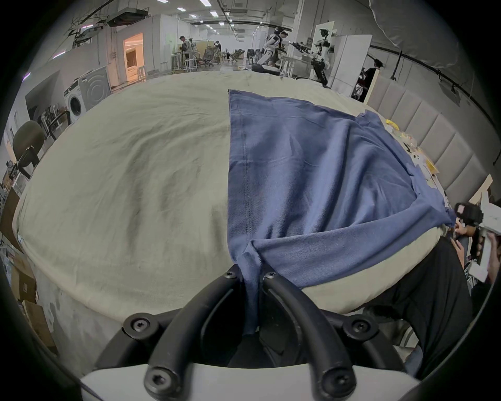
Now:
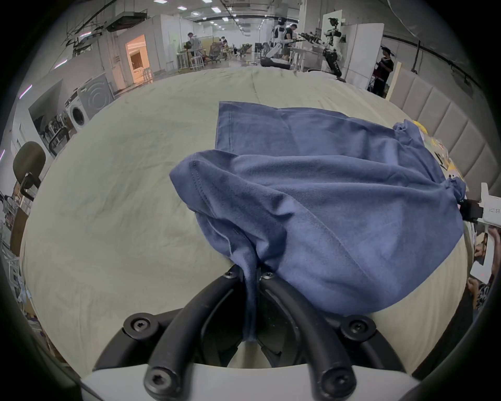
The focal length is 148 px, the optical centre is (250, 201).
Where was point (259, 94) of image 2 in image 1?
[254, 89]
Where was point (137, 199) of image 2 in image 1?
[183, 125]
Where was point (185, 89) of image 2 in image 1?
[197, 82]
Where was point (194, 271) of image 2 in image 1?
[225, 145]
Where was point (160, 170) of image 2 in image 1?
[197, 115]
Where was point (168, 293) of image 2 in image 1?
[208, 154]
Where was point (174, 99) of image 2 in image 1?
[190, 87]
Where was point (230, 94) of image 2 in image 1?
[234, 87]
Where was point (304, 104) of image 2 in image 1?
[284, 97]
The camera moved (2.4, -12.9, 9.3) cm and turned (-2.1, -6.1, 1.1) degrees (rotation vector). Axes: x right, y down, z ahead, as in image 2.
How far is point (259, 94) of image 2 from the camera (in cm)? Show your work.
In image 1: (254, 89)
Lens distortion: too large to triangulate
Estimated depth ~ 26.9 cm
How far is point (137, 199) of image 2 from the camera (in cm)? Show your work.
In image 1: (183, 125)
Lens distortion: too large to triangulate
Estimated depth ~ 12.2 cm
